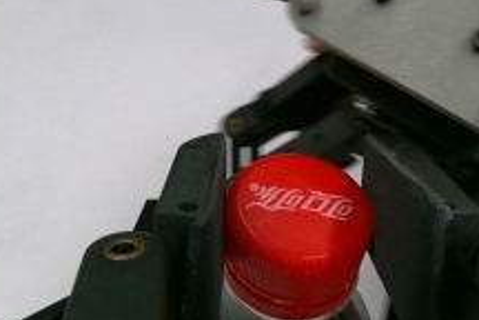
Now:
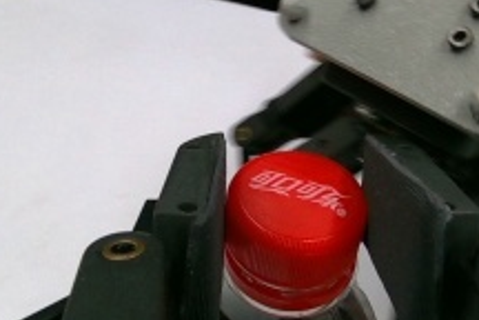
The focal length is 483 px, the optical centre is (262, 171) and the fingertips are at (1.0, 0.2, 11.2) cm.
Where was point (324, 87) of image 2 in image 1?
[323, 80]
